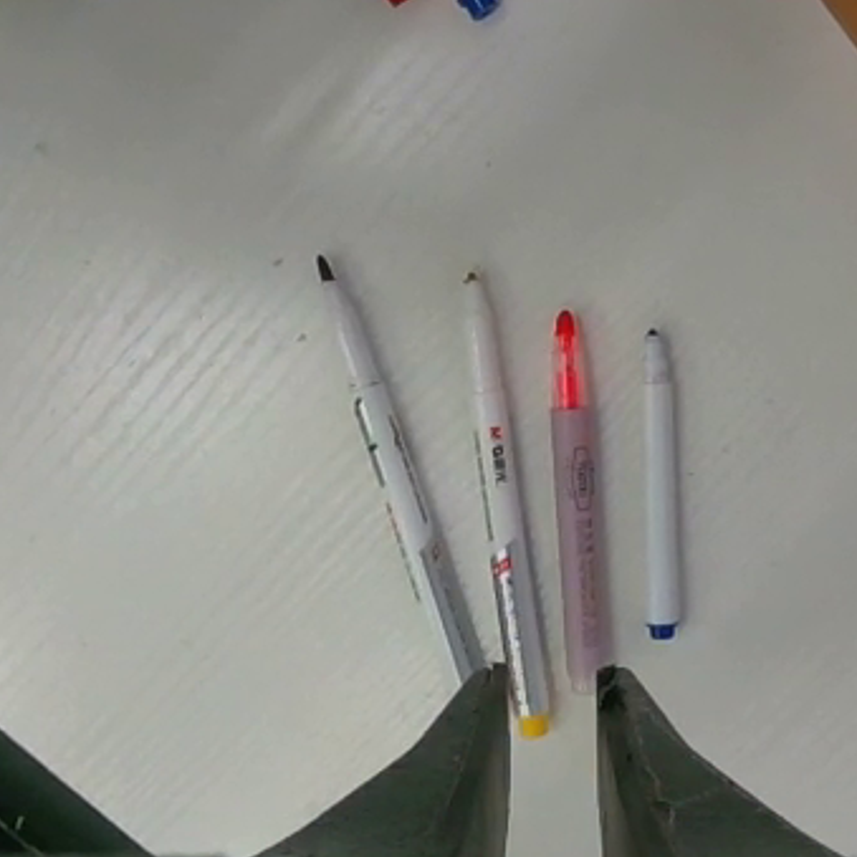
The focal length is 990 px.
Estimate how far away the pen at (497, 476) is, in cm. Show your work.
True span ≈ 12.9 cm
Opposite edges: (468, 277), (537, 737)
Span in pixels = √((537 − 468)² + (737 − 277)²) = 465 px
Depth = focal length × true span / span in pixels = 990 × 12.9 / 465 = 27.5 cm
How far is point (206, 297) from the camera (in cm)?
26.8
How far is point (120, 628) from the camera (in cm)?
29.5
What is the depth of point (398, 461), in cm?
27.2
